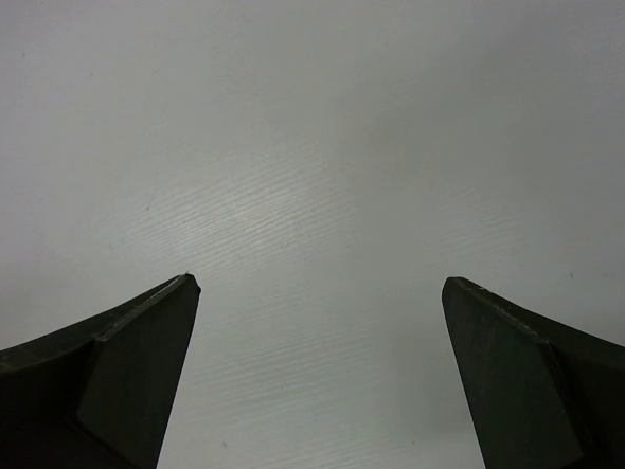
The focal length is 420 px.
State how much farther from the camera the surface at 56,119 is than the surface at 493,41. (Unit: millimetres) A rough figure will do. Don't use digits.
ninety-three millimetres

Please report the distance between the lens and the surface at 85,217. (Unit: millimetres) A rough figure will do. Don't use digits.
three hundred sixty-one millimetres

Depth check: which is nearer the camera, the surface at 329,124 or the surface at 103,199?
the surface at 329,124

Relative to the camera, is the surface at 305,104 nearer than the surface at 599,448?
no

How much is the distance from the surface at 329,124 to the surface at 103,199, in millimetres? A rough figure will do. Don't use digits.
two hundred five millimetres

